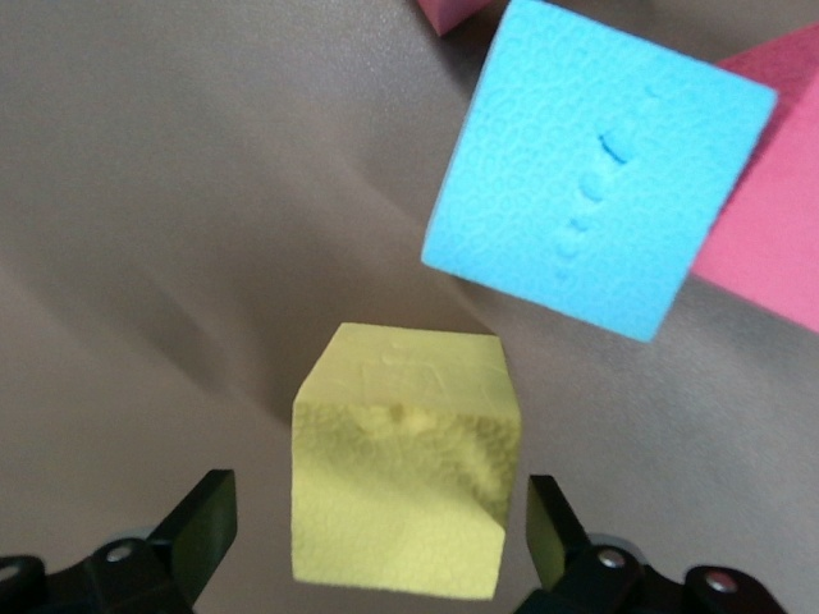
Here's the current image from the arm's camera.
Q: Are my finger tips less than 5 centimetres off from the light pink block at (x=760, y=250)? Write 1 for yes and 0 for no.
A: 0
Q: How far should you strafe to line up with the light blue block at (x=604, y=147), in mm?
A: 51 millimetres to the right, more or less.
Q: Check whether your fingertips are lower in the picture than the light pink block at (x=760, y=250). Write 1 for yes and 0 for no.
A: 1.
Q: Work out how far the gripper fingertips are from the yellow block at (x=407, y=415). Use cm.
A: About 5.3 centimetres from the yellow block at (x=407, y=415).
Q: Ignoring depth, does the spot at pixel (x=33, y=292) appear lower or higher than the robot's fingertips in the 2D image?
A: The spot at pixel (x=33, y=292) is higher in the 2D image.
